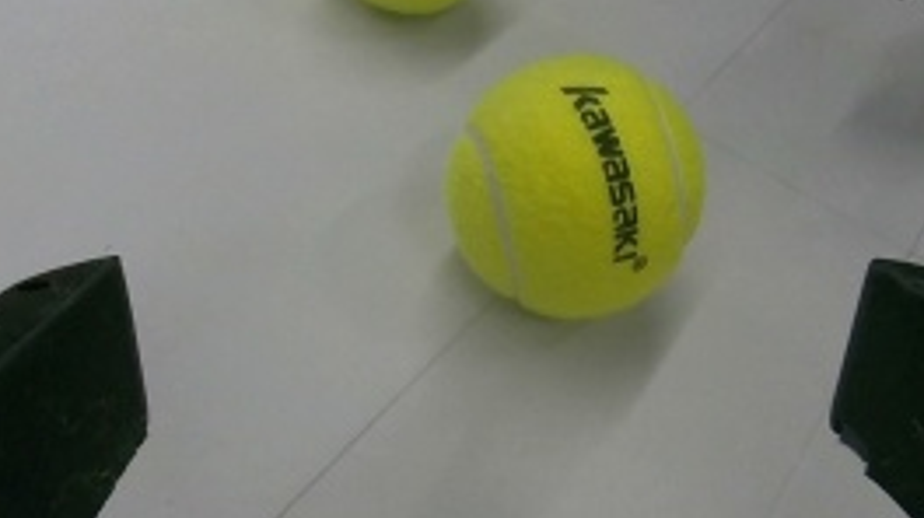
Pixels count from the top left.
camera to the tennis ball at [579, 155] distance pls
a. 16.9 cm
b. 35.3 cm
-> a.
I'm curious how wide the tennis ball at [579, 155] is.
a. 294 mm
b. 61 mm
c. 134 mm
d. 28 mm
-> b.
